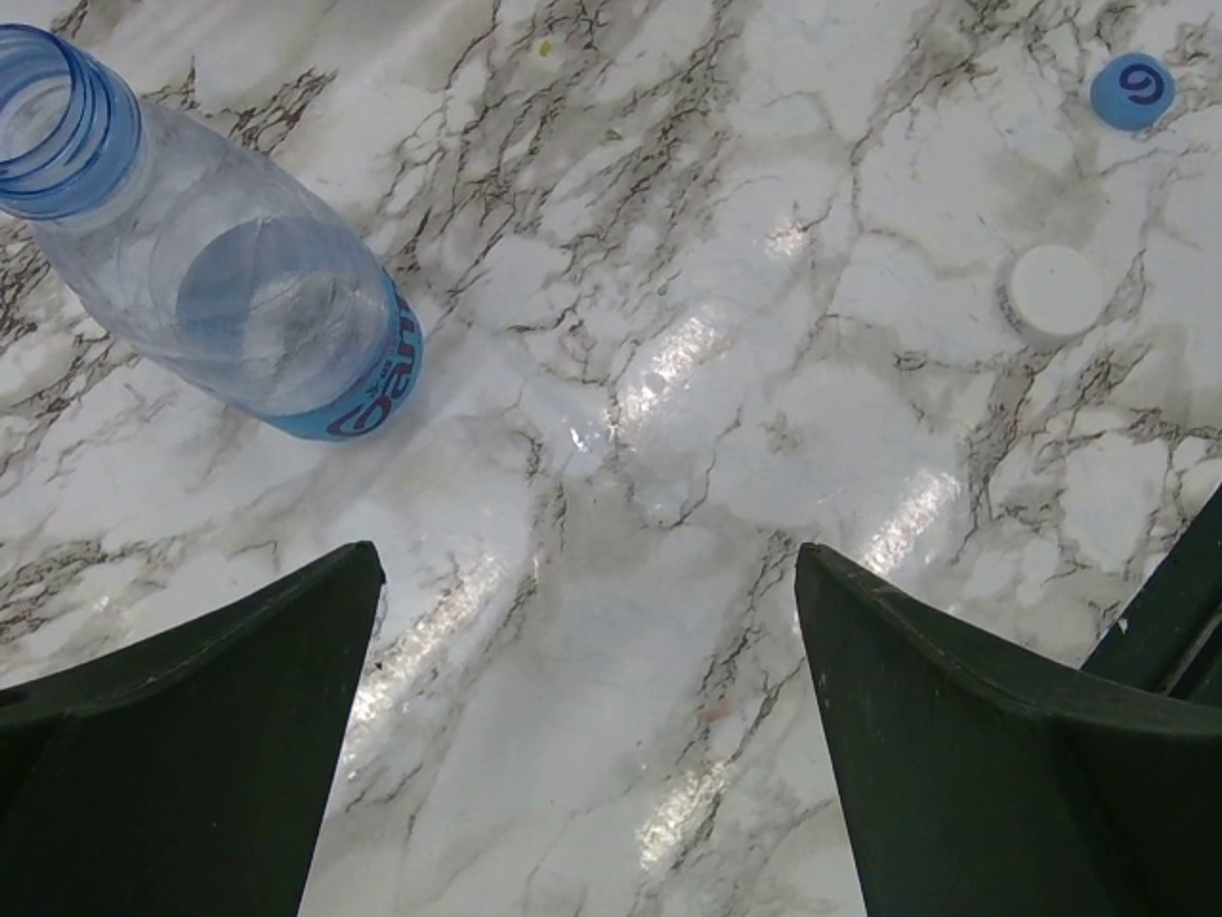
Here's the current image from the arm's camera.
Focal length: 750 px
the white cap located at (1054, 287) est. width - 3.8cm.
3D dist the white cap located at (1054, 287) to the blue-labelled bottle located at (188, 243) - 29.8cm.
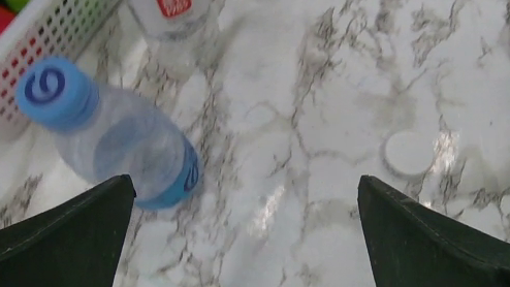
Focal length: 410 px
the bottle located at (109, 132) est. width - 5.5cm.
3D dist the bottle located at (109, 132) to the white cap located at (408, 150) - 22.9cm.
